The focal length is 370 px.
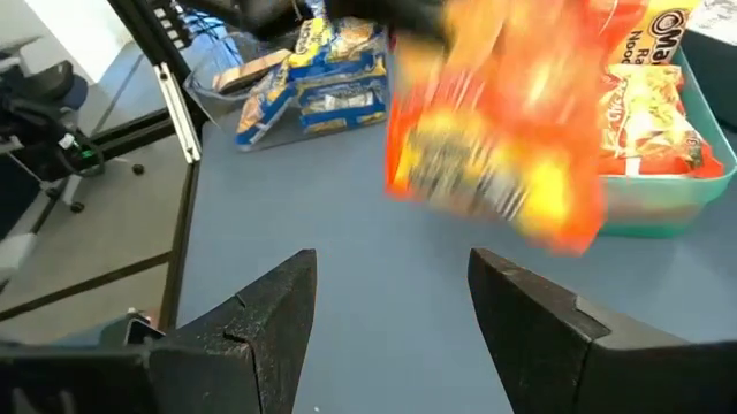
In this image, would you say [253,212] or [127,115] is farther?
[127,115]

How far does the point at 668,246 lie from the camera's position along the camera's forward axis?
0.875ft

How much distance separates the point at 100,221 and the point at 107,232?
0.522 feet

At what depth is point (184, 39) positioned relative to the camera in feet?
5.18

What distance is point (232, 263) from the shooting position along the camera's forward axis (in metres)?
0.38

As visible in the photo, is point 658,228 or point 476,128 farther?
point 658,228

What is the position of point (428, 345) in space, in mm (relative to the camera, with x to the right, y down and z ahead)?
(46, 100, 266)

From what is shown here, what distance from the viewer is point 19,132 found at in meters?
0.54

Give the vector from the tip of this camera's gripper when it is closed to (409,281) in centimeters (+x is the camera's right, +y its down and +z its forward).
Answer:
(2.6, 4.4, 19.7)

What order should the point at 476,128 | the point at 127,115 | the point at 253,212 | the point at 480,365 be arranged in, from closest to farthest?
1. the point at 476,128
2. the point at 480,365
3. the point at 253,212
4. the point at 127,115

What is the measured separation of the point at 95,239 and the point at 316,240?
84.22 inches

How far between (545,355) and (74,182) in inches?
121.56

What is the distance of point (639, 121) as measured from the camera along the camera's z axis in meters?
0.27

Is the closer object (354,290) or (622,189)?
(622,189)

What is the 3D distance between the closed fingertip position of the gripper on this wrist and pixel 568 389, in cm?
5.3

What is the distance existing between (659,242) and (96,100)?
378.7 centimetres

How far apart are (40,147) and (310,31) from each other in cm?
46.0

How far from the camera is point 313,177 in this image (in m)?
0.44

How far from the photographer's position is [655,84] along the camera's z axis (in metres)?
0.28

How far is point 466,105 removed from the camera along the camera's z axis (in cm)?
17.5

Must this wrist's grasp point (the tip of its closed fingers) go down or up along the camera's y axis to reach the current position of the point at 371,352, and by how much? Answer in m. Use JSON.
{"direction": "down", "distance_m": 0.090}

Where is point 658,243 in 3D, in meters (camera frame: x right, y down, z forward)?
(0.214, 0.028, 0.271)

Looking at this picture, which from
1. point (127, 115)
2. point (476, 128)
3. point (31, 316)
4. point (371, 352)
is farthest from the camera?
point (127, 115)

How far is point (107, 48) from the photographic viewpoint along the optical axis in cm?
334.7

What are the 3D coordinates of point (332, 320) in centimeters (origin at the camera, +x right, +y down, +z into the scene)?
(-2.6, 9.3, 30.1)

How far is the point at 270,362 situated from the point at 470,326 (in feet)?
0.75

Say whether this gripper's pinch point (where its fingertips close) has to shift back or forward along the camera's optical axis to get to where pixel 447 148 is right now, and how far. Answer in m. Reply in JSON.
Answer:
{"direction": "forward", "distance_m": 0.069}
